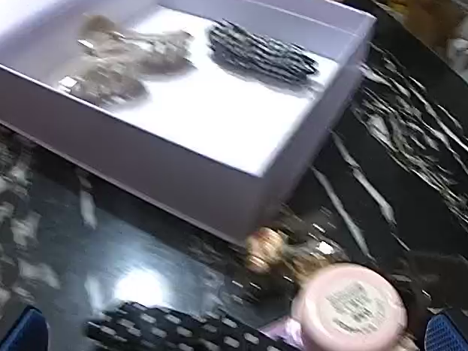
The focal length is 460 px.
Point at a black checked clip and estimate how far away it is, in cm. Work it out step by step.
Position in the image: (261, 50)
Edge pixels: (207, 39), (313, 76)
Size in pixels = √((313 - 207)² + (76 - 39)²) = 112 px
True size ≈ 9.3 cm
Distance = focal length · true size / size in pixels = 460 · 9.3 / 112 = 38.2 cm
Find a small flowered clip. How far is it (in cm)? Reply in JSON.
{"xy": [273, 249], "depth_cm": 22.3}
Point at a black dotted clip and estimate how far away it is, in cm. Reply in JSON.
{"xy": [197, 347], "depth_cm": 18.4}
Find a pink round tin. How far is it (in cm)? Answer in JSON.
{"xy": [348, 306], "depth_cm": 19.5}
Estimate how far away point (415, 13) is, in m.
1.809
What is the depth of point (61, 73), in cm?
36.1
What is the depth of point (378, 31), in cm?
46.0
